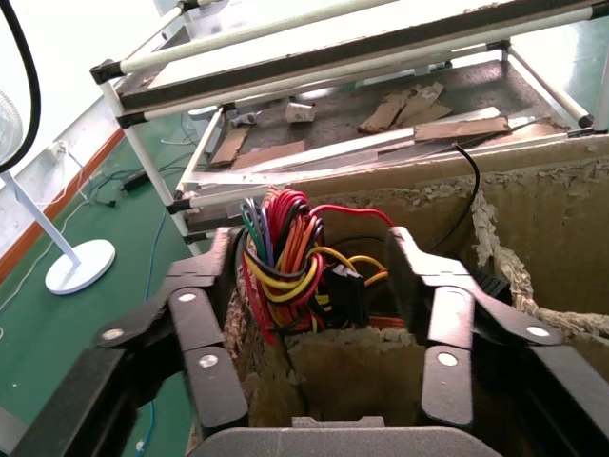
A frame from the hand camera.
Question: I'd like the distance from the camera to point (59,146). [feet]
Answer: About 8.4 ft.

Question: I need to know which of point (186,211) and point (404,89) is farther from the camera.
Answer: Point (404,89).

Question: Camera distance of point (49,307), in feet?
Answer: About 6.0 ft.

